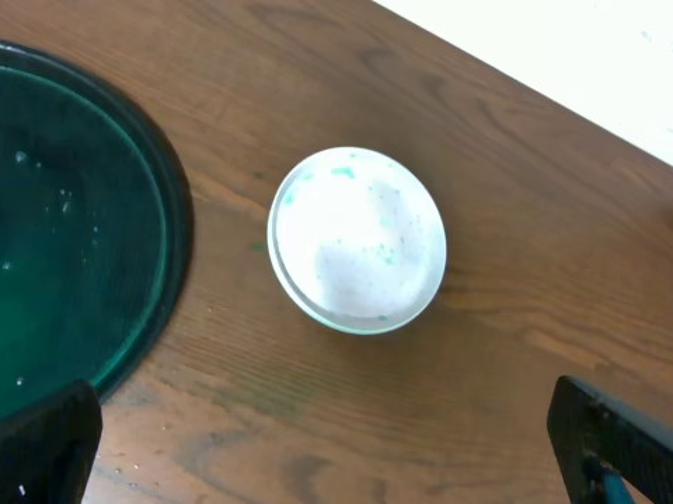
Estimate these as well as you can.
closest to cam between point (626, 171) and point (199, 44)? Between point (626, 171) and point (199, 44), the one that comes first in depth is point (199, 44).
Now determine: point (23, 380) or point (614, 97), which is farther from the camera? Measured from the camera, the farther of point (23, 380) and point (614, 97) is point (614, 97).
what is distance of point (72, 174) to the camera The camera sees point (72, 174) at a depth of 38.9cm.
